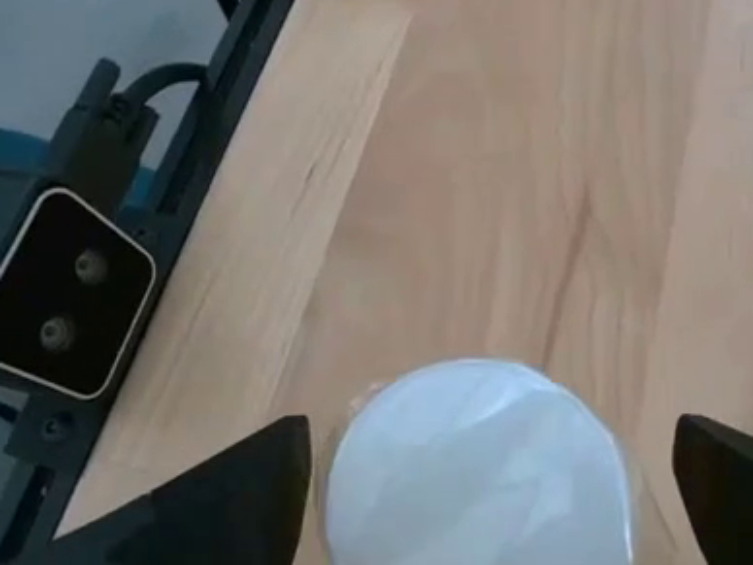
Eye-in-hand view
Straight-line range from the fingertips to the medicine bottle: 0.8 inches.
